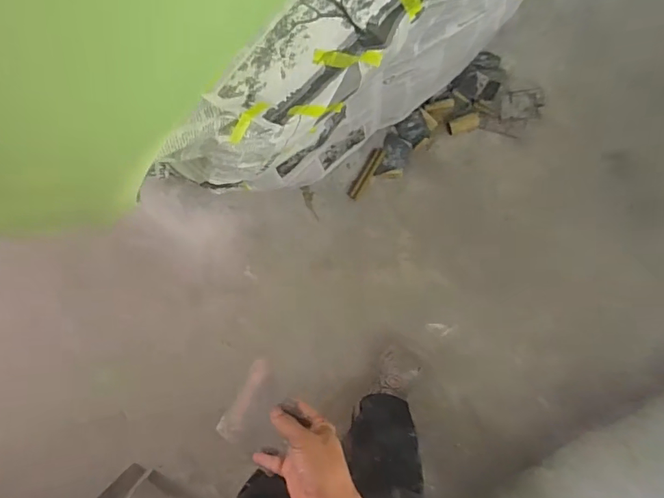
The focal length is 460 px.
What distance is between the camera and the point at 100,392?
1289 mm

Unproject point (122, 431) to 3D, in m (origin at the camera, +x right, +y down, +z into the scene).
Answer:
(-0.608, 0.530, 1.275)

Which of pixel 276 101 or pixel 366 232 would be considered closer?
pixel 276 101

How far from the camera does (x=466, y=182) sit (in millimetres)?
1223

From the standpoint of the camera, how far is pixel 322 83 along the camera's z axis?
1.925 ft

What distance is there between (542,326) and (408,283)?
37.2 cm

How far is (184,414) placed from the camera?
4.162 ft

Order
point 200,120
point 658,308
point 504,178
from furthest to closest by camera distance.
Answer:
point 504,178 > point 658,308 > point 200,120

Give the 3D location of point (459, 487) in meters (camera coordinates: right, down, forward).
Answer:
(0.311, 0.585, 1.129)

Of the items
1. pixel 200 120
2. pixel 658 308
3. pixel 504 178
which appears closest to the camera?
pixel 200 120

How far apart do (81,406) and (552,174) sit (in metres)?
1.442

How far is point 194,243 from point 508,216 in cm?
83.4

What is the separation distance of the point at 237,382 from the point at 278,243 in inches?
16.03

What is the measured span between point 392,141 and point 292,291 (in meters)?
0.468

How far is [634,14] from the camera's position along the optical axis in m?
1.143

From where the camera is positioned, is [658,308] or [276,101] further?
[658,308]

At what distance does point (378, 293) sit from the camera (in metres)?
1.236

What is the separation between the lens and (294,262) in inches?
47.92

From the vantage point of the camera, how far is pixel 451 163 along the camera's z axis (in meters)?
1.201

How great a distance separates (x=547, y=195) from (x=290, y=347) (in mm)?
771

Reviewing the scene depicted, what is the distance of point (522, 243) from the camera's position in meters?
1.250

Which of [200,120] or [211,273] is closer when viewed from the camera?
[200,120]

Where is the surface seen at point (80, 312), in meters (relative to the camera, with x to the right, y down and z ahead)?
(-0.729, 0.185, 1.274)
